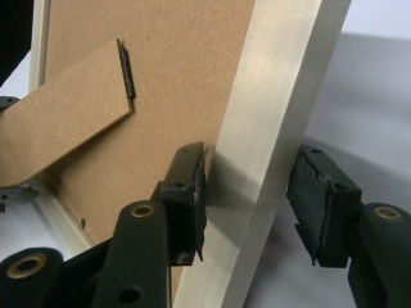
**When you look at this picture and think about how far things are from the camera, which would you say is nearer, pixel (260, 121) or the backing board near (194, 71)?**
pixel (260, 121)

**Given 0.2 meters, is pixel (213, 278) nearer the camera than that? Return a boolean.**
true

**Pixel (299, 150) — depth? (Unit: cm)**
9.4 centimeters

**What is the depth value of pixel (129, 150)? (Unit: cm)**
17.6 centimeters

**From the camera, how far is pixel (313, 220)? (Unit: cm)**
7.9 centimeters

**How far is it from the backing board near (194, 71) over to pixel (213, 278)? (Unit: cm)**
8.7 centimeters

